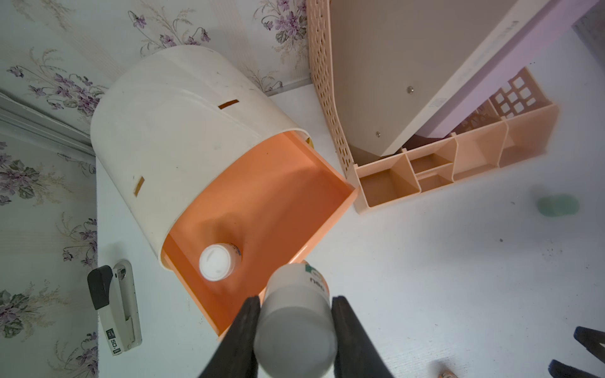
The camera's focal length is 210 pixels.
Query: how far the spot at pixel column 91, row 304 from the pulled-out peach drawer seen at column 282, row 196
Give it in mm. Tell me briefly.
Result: Around 525 mm.
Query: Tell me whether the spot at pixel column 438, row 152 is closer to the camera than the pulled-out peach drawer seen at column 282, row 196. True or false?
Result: false
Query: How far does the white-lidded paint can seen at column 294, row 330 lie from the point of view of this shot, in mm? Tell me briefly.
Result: Depth: 73 mm.
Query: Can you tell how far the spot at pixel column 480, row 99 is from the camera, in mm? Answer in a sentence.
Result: The spot at pixel column 480, row 99 sits about 248 mm away.
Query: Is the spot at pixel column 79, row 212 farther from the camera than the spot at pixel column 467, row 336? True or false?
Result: true
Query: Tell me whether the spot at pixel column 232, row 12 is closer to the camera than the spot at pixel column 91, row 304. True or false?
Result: true
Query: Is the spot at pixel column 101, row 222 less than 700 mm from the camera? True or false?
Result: true
